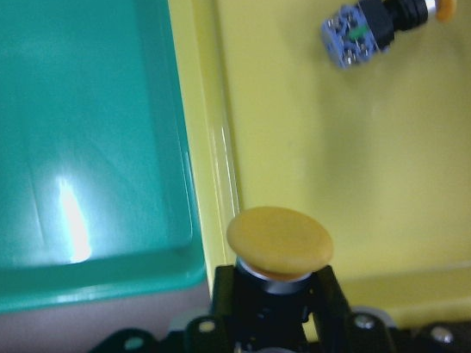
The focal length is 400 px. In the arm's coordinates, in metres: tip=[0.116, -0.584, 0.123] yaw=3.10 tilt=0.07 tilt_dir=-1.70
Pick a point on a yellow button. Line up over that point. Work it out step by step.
Yellow button: pixel (279, 241)
Where the gripper would land: (273, 290)
Gap right in the image ≈ 0.001 m
Gap up in the image ≈ 0.023 m
Image right, in the arm's axes = (cos(yaw), sin(yaw)) = (cos(3.10), sin(3.10)) = (-0.999, 0.042)
Image up, in the arm's axes = (-sin(yaw), cos(yaw)) = (-0.042, -0.999)
Move = gap right * image right + gap up * image up = 0.001 * (-0.999, 0.042) + 0.023 * (-0.042, -0.999) = (-0.002, -0.023) m
New position = tip + move = (0.116, -0.584) + (-0.002, -0.023) = (0.114, -0.607) m
Distance to move = sqrt((-0.002)^2 + (-0.023)^2) = 0.023 m
Lined up before the move (within 0.02 m)? 0.023 >= 0.02, so no
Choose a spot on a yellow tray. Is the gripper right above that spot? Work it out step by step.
Yellow tray: pixel (393, 148)
Where the gripper would land: (273, 290)
Gap right in the image ≈ 0.094 m
Gap up in the image ≈ 0.050 m
Image right, in the arm's axes = (cos(yaw), sin(yaw)) = (cos(3.10), sin(3.10)) = (-0.999, 0.042)
Image up, in the arm's axes = (-sin(yaw), cos(yaw)) = (-0.042, -0.999)
Move = gap right * image right + gap up * image up = 0.094 * (-0.999, 0.042) + 0.050 * (-0.042, -0.999) = (-0.096, -0.046) m
New position = tip + move = (0.116, -0.584) + (-0.096, -0.046) = (0.020, -0.630) m
Distance to move = sqrt((-0.096)^2 + (-0.046)^2) = 0.106 m
Lined up (within 0.02 m)? 0.106 >= 0.02, so no
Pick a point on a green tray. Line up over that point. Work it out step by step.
Green tray: pixel (82, 207)
Where the gripper would land: (273, 290)
Gap right in the image ≈ -0.126 m
Gap up in the image ≈ 0.013 m
Image right, in the arm's axes = (cos(yaw), sin(yaw)) = (cos(3.10), sin(3.10)) = (-0.999, 0.042)
Image up, in the arm's axes = (-sin(yaw), cos(yaw)) = (-0.042, -0.999)
Move = gap right * image right + gap up * image up = -0.126 * (-0.999, 0.042) + 0.013 * (-0.042, -0.999) = (0.125, -0.018) m
New position = tip + move = (0.116, -0.584) + (0.125, -0.018) = (0.241, -0.602) m
Distance to move = sqrt(0.125^2 + (-0.018)^2) = 0.126 m
Lined up before the move (within 0.02 m)? 0.126 >= 0.02, so no
